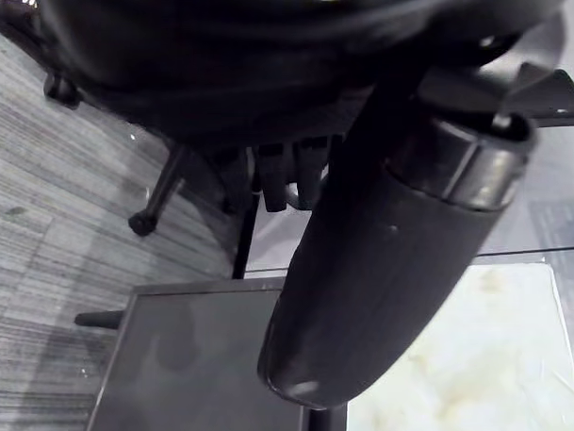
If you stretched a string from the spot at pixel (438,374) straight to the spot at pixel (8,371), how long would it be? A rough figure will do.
0.71 m
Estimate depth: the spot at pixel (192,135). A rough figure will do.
0.07 m
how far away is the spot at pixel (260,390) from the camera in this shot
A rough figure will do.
0.26 m
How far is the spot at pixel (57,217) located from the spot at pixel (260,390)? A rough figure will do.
0.61 m
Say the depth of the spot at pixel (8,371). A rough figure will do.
0.52 m
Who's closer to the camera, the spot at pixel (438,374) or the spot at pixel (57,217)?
the spot at pixel (438,374)
